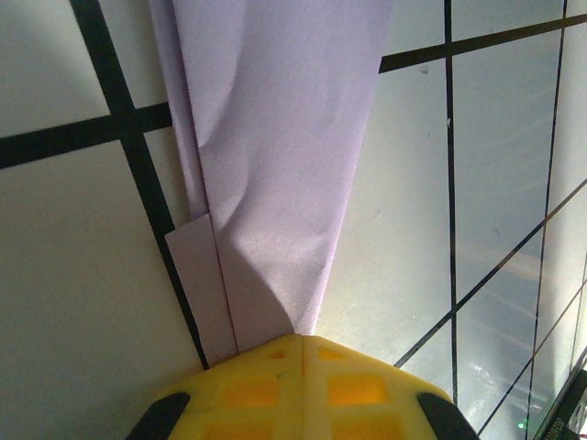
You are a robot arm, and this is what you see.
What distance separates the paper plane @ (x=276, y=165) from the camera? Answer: 77 millimeters
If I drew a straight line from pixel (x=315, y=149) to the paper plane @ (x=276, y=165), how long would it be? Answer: 12 millimeters
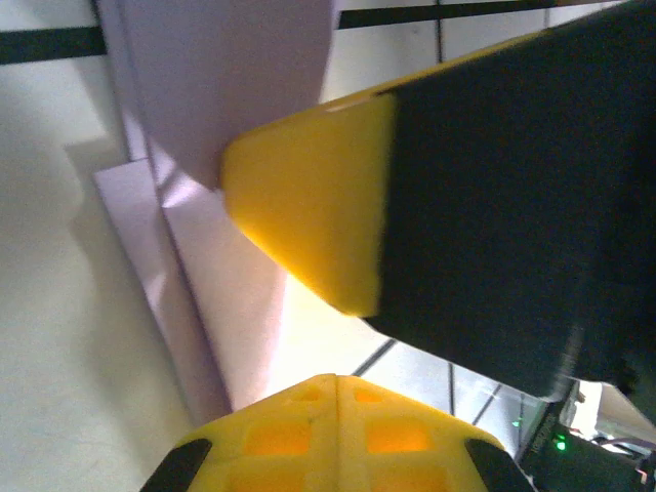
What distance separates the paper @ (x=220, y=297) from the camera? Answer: 87 millimeters
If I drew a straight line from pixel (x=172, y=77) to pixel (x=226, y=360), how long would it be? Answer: 59 millimeters
